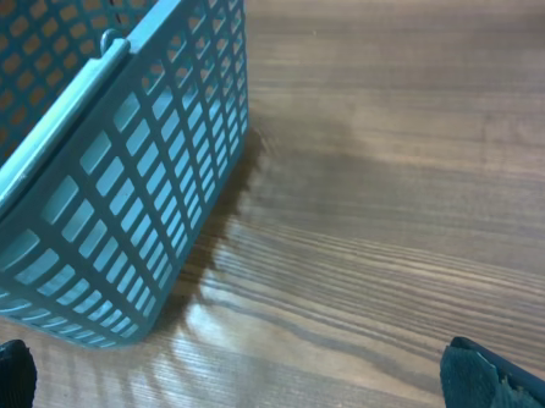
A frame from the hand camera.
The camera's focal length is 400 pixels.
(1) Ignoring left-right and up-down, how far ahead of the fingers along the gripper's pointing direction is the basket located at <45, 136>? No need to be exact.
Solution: 11 centimeters ahead.
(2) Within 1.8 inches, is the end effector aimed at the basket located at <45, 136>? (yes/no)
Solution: No
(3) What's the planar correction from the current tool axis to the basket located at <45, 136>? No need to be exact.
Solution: It's 9 centimeters left and 3 centimeters up in the gripper's frame.
